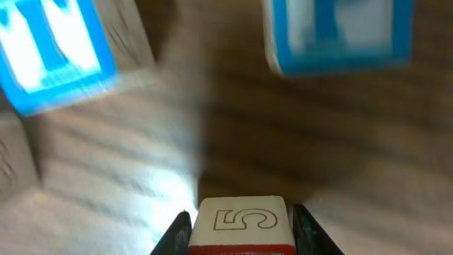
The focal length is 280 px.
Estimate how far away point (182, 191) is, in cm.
10.5
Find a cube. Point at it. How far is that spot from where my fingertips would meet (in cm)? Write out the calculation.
Where the fingertips would meet: pixel (232, 233), depth ≈ 9.5 cm
Cube: pixel (241, 245), depth ≈ 7.4 cm
Ahead = object depth - fingertip depth = 7.4 - 9.5 = -2.1 cm
Right of the fingertips ≈ 0.2 cm
Down from the fingertips ≈ -0.5 cm
Total distance = √(ahead² + right² + down²) = √((-2.1)² + 0.2² + (-0.5)²) = 2.2 cm
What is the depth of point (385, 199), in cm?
10.1
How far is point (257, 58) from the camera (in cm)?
9.3
